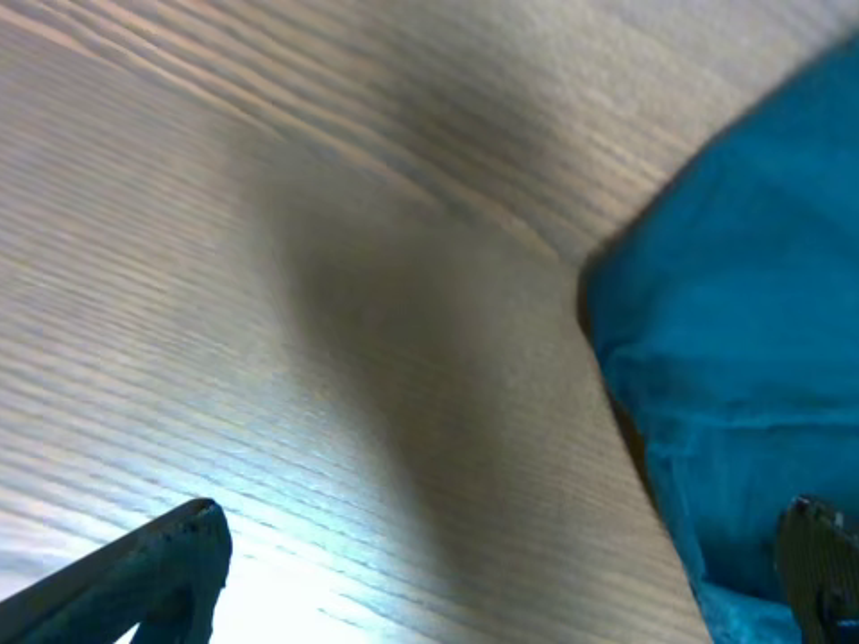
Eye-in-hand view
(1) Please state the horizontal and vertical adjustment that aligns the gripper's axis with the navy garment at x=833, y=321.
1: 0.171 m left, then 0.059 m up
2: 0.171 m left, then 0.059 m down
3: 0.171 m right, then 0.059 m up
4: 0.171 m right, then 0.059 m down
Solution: 4: 0.171 m right, then 0.059 m down
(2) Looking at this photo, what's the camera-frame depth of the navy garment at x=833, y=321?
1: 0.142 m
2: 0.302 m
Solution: 2: 0.302 m
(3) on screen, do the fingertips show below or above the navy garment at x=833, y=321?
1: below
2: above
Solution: 1: below
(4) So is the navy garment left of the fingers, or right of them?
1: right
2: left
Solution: 1: right
